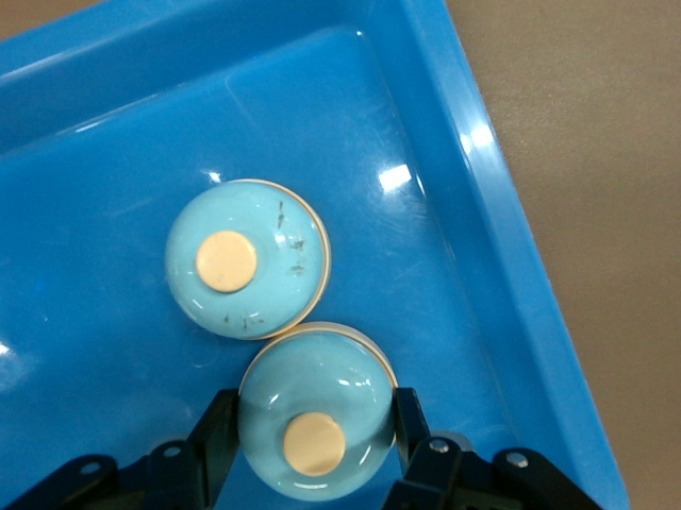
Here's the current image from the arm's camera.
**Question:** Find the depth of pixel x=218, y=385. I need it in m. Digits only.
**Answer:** 0.179

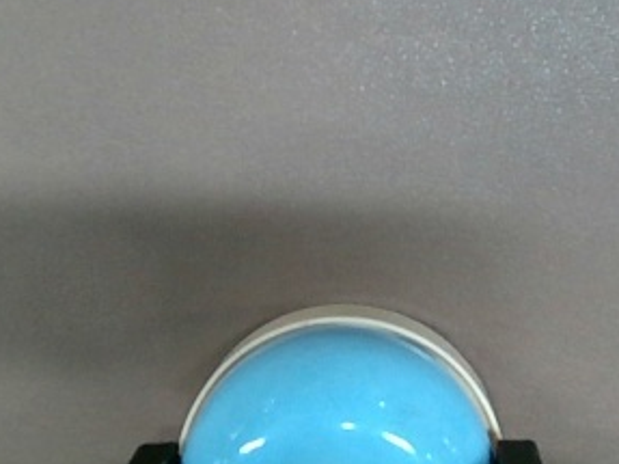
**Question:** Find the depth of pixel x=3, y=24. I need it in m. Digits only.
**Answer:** 0.168

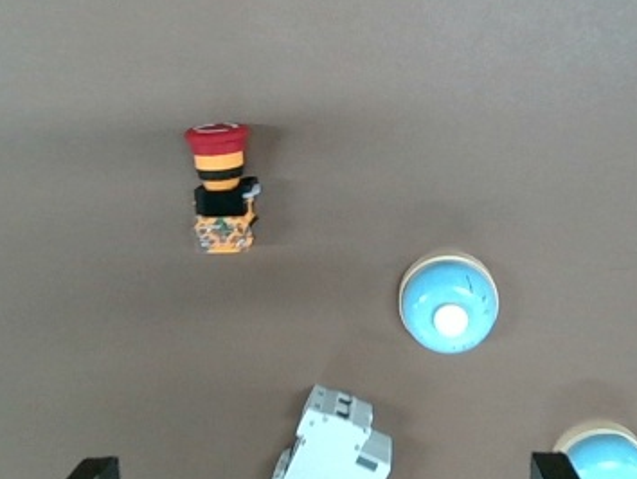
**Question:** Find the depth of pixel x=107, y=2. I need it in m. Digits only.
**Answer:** 0.434

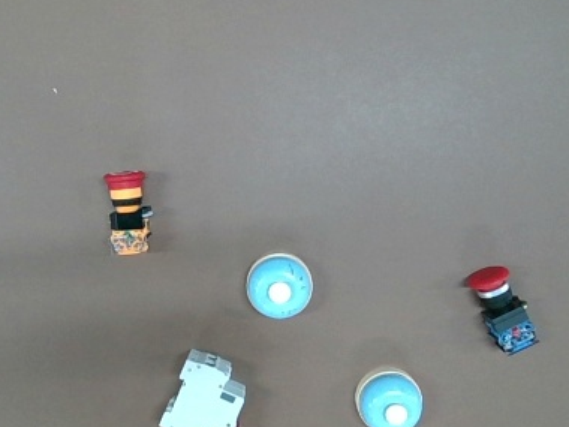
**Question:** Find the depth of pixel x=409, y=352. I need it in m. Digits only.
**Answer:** 0.577

